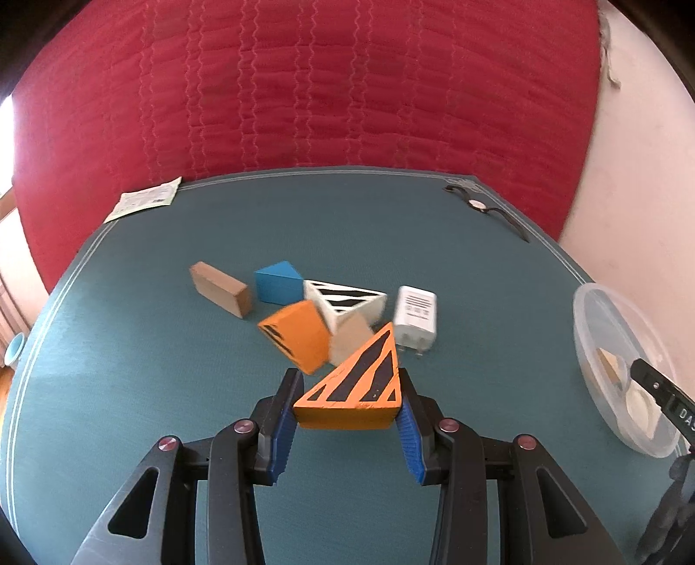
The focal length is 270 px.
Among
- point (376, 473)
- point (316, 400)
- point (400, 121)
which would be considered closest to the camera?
point (316, 400)

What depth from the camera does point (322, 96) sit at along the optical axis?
1.240ft

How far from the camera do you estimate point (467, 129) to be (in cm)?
45.5

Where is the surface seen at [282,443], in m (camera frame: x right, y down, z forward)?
(-0.022, 0.047, 0.082)

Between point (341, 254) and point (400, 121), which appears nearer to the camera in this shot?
point (341, 254)

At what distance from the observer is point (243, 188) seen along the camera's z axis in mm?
383

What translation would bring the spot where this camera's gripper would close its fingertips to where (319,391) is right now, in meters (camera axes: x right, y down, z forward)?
(-0.011, -0.002, -0.032)

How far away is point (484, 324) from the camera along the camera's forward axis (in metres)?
0.21

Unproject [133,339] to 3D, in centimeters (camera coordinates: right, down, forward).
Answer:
(-18.1, 2.9, 17.1)

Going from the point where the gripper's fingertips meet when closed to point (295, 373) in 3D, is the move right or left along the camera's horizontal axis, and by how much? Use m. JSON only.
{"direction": "left", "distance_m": 0.022}

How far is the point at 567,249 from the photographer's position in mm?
728

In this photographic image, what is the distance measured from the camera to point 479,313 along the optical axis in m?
0.22

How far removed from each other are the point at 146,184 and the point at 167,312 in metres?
0.39

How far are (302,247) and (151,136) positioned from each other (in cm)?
41.5

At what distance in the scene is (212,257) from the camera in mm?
253

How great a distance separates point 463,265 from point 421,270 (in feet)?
0.18

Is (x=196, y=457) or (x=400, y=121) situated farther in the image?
(x=400, y=121)

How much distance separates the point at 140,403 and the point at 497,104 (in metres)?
0.76

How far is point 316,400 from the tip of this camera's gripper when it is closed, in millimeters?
38

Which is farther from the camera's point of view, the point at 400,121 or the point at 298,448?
the point at 400,121

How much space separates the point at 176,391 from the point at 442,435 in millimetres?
166

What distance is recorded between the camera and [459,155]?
49.8 cm

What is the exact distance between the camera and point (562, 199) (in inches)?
24.28

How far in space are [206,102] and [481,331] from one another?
544 mm

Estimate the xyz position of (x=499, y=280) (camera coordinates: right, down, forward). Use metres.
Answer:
(0.166, -0.027, 0.262)

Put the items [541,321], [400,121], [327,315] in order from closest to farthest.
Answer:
[327,315], [541,321], [400,121]

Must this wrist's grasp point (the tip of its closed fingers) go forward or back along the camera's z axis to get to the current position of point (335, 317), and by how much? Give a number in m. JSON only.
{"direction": "forward", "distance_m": 0.040}
